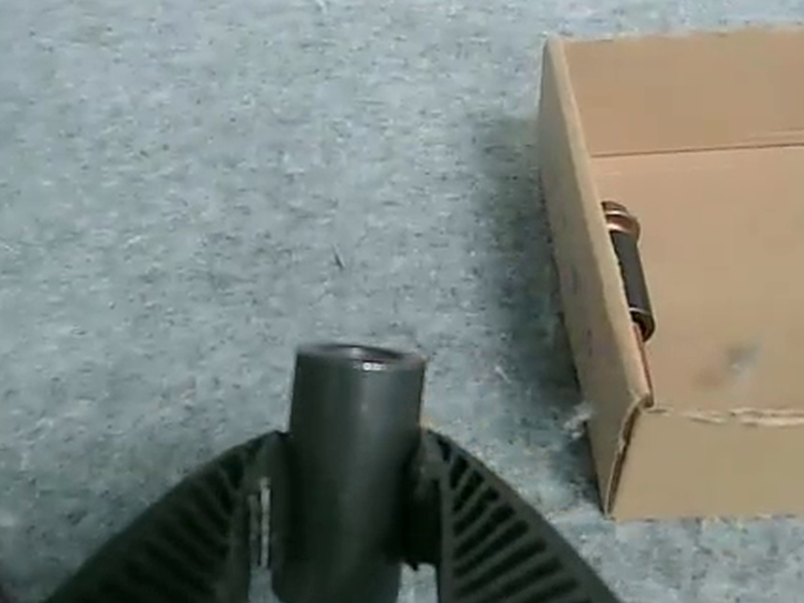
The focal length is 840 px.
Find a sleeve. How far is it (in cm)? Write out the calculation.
Location: (352, 474)
Edges: (285, 474), (411, 489)
Size in the image = sqrt((411 - 285)**2 + (489 - 474)**2) = 127 px
Physical size ~ 1.8 cm
Distance from the camera = focal length * physical size / size in the image = 840 * 1.8 / 127 = 11.9 cm
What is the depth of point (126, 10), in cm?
42.6
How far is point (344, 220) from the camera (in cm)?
30.3
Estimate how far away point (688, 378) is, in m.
0.243
